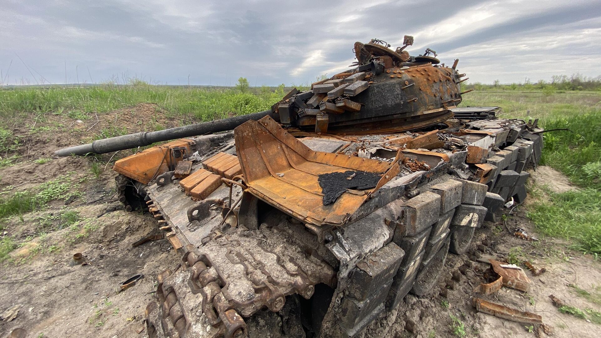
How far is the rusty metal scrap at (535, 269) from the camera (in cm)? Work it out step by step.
Endpoints: (522, 263), (545, 272)
True size ≈ 32.4 cm
Apparent size = √((545 - 522)² + (272 - 263)²) = 25 px
Focal length ≈ 270 px
Distance = focal length × true size / apparent size = 270 × 32.4 / 25 = 349.9 cm
